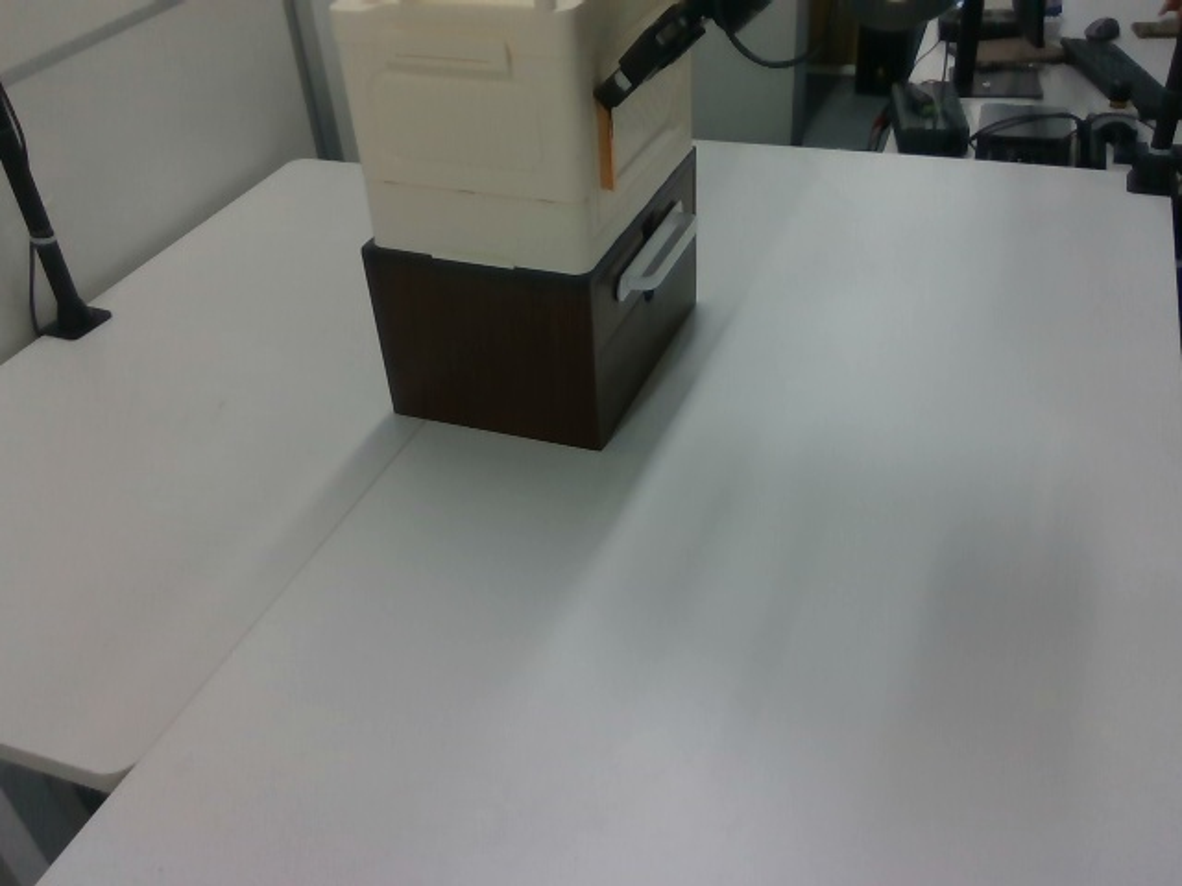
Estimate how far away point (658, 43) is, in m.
0.94
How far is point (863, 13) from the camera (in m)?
0.83
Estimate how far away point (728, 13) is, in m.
0.94
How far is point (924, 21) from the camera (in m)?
0.82
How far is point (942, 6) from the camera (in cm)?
80.9
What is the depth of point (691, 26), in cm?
95.2
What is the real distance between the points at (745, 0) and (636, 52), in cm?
9.9
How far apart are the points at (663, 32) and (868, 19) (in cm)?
18.4
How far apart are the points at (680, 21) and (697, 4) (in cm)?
1.9
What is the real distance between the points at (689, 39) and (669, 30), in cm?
3.4
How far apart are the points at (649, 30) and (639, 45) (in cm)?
1.8
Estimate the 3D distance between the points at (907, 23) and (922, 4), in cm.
1.9
